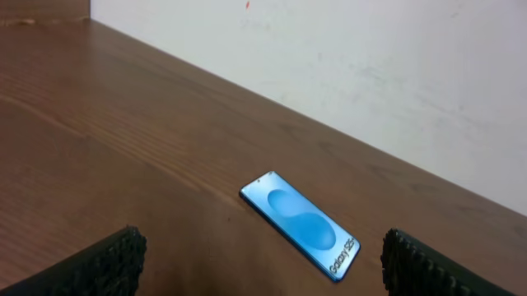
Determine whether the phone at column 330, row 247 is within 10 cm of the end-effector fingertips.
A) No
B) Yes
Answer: A
